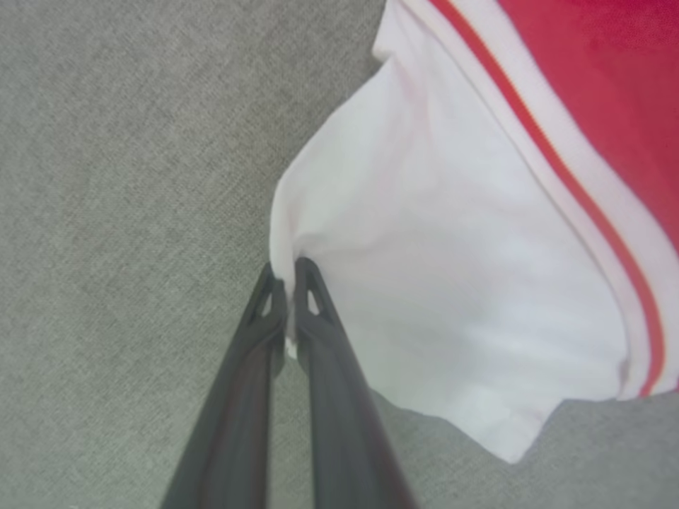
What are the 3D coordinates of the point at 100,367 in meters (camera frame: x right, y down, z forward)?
(-0.100, 0.048, 0.136)

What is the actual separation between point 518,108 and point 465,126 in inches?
0.63

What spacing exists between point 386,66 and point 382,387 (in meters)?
0.109

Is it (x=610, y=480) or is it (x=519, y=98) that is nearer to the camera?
(x=519, y=98)

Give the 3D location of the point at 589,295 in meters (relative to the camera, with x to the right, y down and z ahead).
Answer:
(0.078, 0.013, 0.115)

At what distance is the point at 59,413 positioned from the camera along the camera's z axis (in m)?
0.143

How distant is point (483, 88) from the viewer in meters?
0.106

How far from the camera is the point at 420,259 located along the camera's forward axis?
0.115 meters

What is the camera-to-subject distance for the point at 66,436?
14.5 cm

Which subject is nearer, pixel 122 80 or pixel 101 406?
pixel 122 80

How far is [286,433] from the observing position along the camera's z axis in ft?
0.434

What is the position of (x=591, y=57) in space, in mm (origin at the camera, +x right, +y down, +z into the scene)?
(74, -58, 103)

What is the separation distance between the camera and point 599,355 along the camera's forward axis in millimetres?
118

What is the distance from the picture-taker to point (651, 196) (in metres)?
0.109

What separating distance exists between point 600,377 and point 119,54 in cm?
20.1

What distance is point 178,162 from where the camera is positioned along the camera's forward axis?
0.119 metres

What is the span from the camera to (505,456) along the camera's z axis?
5.19 inches

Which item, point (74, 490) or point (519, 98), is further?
point (74, 490)

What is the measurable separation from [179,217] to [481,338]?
4.46 inches

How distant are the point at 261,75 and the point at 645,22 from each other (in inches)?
4.59
